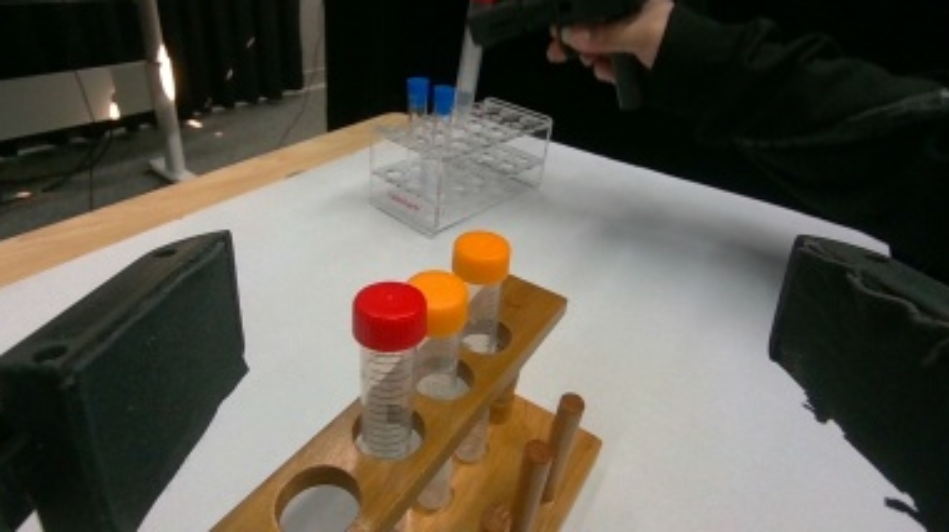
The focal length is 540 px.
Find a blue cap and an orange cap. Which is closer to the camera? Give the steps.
Blue cap: at (445, 91), depth ~ 40.7 cm
Orange cap: at (445, 290), depth ~ 16.9 cm
Comparison: 16.9 < 40.7
Answer: orange cap
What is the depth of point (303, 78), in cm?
274.4
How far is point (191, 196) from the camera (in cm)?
51.0
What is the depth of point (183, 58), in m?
2.16
